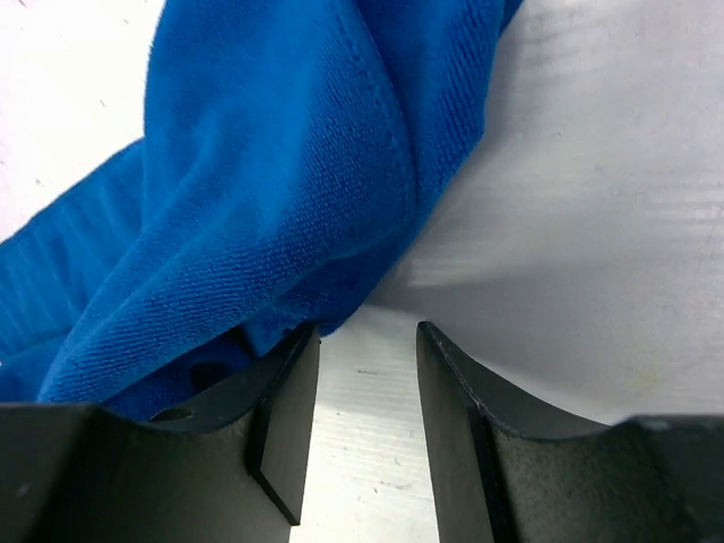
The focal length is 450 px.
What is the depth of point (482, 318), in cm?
13.9
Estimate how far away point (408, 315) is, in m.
0.153
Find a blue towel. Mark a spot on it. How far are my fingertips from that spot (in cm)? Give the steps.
Where the fingertips would meet: pixel (366, 332), depth: about 14.9 cm
Blue towel: pixel (310, 127), depth: about 10.2 cm
Forward = object depth - fingertip depth = 10.2 - 14.9 = -4.7 cm
Right of the fingertips: about -1.3 cm
Down from the fingertips: about -5.3 cm
Distance = sqrt(forward^2 + right^2 + down^2) = sqrt((-4.7)^2 + (-1.3)^2 + (-5.3)^2) = 7.2 cm
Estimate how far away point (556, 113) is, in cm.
10.7
